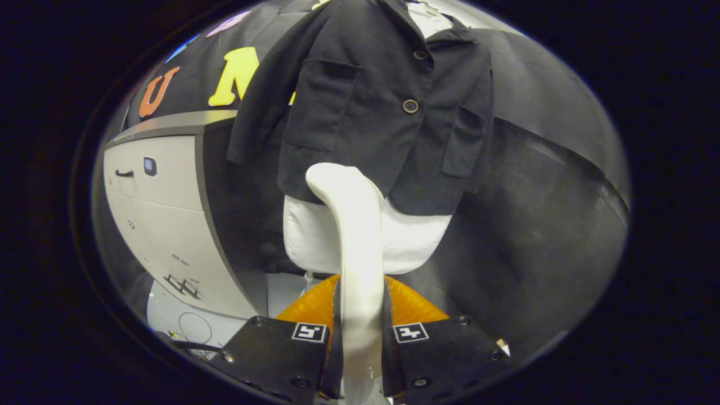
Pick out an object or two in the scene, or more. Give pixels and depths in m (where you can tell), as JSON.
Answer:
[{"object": "white mannequin torso", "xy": [411, 239], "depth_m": 0.324}, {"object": "garment steamer", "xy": [354, 236]}, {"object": "black jacket", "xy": [370, 107], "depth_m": 0.200}]

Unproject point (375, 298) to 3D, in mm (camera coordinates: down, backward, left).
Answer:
(66, -96, -6)

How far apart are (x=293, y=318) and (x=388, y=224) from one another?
0.24 meters

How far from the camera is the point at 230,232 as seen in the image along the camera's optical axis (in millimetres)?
347

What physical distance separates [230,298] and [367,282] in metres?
0.58

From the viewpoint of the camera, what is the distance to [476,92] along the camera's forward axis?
21.3 cm

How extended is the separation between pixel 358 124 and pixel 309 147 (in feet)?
0.24

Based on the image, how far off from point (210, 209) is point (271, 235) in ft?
1.71

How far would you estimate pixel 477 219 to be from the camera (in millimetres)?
451

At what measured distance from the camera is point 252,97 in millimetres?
175

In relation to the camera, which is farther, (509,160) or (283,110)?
(509,160)

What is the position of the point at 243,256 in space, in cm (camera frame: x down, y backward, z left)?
(18.4, -44.5, 37.8)

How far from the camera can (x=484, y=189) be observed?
16.43 inches

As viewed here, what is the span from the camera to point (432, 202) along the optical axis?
11.17 inches

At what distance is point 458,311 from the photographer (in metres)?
0.51

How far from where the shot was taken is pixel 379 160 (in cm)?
23.7

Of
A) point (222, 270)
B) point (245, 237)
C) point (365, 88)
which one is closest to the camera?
point (365, 88)

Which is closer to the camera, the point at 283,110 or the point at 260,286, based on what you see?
the point at 283,110
